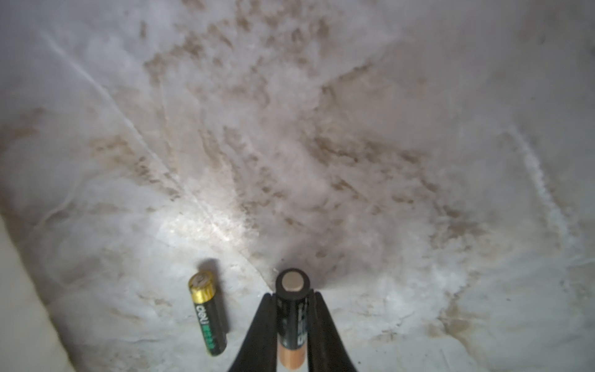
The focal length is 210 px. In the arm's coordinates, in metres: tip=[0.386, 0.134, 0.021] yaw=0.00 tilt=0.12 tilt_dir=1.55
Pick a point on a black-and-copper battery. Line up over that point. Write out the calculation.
Black-and-copper battery: at (291, 322)
Going straight down, the gripper lands at: (294, 303)
Offset right in the image ≈ -0.002 m
Offset up in the image ≈ 0.003 m
Image right, in the arm's axes = (cos(yaw), sin(yaw)) = (cos(0.00), sin(0.00)) = (1.000, 0.000)
Image up, in the arm's axes = (-sin(yaw), cos(yaw)) = (0.000, 1.000)
Move = offset right × image right + offset up × image up = -0.002 × (1.000, 0.000) + 0.003 × (0.000, 1.000) = (-0.002, 0.003) m
Goal = tip + move = (0.386, 0.134) + (-0.002, 0.003) = (0.384, 0.137) m
Length of the move = √((-0.002)² + 0.003²) = 0.004 m
Already lined up (within 0.02 m)? 0.004 < 0.02, so yes
